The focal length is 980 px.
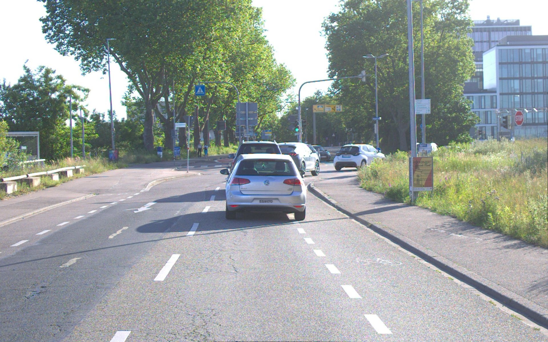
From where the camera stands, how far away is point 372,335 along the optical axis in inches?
331

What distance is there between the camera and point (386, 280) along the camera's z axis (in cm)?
1201

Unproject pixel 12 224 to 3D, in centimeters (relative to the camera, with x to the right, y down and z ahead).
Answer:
(-599, 131, 2258)

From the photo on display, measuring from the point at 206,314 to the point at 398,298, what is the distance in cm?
229

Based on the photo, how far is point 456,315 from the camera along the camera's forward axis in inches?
373

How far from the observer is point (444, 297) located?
10.7m

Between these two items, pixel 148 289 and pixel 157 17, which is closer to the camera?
pixel 148 289

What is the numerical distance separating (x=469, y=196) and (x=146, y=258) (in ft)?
36.8

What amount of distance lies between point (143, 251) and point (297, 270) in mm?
3345

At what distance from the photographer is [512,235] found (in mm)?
16590

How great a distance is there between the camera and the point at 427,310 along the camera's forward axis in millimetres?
9758

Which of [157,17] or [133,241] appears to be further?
[157,17]

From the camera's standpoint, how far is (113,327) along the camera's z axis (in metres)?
8.60

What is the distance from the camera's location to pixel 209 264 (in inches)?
527

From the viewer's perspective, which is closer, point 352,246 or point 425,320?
point 425,320

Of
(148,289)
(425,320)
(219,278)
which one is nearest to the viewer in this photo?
(425,320)

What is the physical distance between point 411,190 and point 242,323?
18526 millimetres

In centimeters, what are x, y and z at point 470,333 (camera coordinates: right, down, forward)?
(174, 144, 859)

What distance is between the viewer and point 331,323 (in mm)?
8905

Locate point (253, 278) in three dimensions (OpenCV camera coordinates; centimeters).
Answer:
(-22, 135, 1190)

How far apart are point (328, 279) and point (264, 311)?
254 centimetres

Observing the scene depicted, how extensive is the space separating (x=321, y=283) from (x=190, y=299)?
1.91 m

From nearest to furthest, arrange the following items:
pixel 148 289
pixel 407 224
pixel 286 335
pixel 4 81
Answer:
1. pixel 286 335
2. pixel 148 289
3. pixel 407 224
4. pixel 4 81
